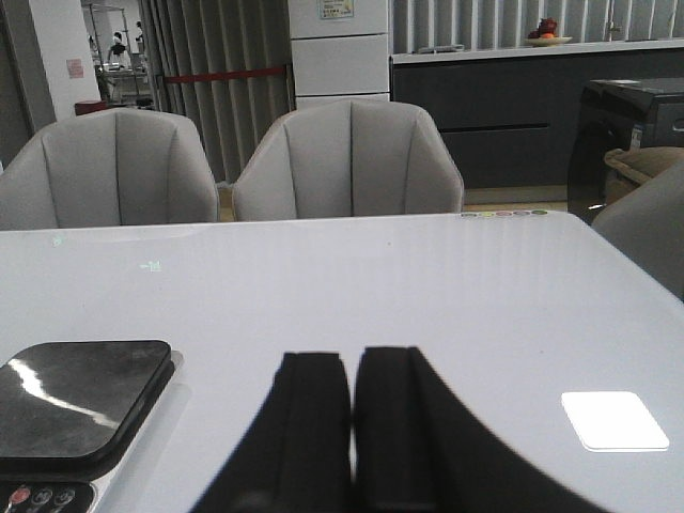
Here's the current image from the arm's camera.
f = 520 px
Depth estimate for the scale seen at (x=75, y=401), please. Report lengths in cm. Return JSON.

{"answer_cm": 39.3}

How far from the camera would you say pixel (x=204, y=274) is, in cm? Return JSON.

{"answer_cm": 70.7}

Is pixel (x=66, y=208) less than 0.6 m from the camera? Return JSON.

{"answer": false}

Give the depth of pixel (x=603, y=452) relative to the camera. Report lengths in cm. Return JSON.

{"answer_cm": 37.3}

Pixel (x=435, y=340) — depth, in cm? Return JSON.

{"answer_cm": 52.4}

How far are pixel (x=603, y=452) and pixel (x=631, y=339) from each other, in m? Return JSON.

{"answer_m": 0.175}

